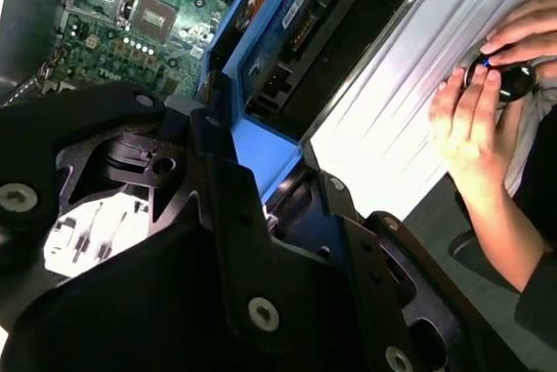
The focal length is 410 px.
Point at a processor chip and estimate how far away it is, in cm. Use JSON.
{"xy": [155, 16], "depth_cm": 43.7}
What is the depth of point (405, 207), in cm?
58.3
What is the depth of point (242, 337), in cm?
6.0
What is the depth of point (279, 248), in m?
0.09
